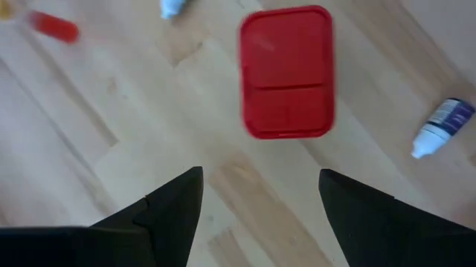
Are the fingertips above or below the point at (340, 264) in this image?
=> Above.
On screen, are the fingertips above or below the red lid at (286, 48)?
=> Below.
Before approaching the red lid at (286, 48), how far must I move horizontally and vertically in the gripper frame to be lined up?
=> 1.3 cm right, 5.5 cm up.
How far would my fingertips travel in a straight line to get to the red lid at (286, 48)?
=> Roughly 6.5 cm.
